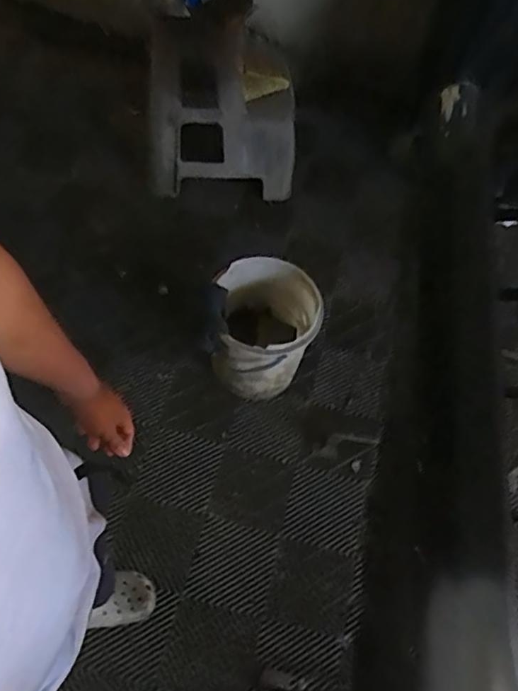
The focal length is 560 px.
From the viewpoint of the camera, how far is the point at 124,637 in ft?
4.16

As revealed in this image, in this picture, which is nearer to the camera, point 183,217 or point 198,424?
point 198,424

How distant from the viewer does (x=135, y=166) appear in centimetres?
196.3

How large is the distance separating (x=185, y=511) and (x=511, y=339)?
1060 mm

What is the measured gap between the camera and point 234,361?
4.612ft

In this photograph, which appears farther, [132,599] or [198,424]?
[198,424]

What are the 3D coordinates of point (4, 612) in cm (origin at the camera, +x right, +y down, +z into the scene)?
(-16.1, 16.9, 34.7)

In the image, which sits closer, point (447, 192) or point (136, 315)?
point (447, 192)

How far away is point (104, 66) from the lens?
2.07 metres

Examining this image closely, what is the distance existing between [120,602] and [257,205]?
1.39m

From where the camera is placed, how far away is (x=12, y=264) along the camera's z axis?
0.51 meters

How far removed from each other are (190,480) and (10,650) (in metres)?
1.14

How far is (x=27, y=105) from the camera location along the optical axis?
6.795 ft

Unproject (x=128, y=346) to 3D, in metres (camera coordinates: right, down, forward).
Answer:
(-0.389, 0.003, 1.675)

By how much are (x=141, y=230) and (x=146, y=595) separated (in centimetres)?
113.7

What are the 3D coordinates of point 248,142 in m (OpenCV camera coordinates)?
(-0.032, -0.628, 1.770)

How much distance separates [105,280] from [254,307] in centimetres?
50.6

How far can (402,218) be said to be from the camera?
770 mm

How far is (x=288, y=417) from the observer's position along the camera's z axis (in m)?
1.53

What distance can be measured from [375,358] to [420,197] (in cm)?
96.6

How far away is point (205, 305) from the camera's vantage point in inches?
67.21

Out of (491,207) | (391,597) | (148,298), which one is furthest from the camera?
(148,298)

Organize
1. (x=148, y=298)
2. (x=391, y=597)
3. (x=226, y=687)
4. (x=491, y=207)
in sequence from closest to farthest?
1. (x=391, y=597)
2. (x=491, y=207)
3. (x=226, y=687)
4. (x=148, y=298)
